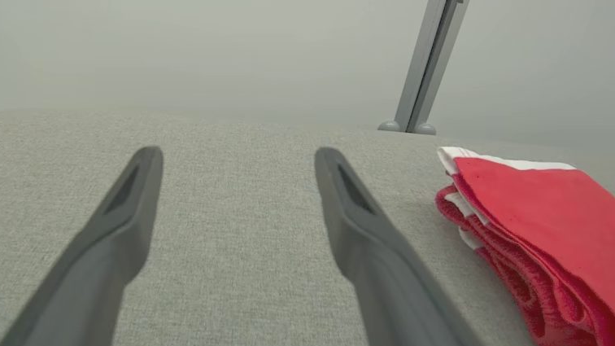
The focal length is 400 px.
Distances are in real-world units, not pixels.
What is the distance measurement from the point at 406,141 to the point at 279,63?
0.336m

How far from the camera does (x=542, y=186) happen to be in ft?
1.029

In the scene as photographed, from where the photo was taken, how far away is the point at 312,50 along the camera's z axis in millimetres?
705

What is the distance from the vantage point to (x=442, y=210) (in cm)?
32.3

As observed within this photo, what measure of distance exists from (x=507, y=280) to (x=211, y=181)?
227mm

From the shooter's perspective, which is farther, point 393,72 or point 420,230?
point 393,72

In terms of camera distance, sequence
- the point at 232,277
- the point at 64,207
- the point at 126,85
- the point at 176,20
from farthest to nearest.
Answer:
the point at 126,85 > the point at 176,20 > the point at 64,207 > the point at 232,277

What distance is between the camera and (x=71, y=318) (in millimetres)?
60

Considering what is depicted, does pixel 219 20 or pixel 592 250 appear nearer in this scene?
pixel 592 250

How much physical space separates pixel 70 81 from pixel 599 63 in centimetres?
98.1

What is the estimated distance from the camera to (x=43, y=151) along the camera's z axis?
35.5 cm

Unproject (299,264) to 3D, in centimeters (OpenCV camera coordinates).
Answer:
(-0.6, 6.1, 27.9)

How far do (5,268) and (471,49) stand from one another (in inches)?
29.40

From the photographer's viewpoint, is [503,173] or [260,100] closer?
[503,173]

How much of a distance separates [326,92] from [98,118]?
17.19 inches

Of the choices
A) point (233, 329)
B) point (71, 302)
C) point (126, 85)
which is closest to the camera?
point (71, 302)

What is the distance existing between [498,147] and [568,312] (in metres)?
0.299

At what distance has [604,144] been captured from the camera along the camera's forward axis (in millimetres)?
861

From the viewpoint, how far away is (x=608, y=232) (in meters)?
0.295

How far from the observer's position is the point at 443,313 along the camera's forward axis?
0.067 m

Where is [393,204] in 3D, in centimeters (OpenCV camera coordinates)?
(7.0, 2.5, 35.0)

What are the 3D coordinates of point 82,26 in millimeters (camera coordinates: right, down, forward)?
(-404, -263, 648)

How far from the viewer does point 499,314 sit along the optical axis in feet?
0.902
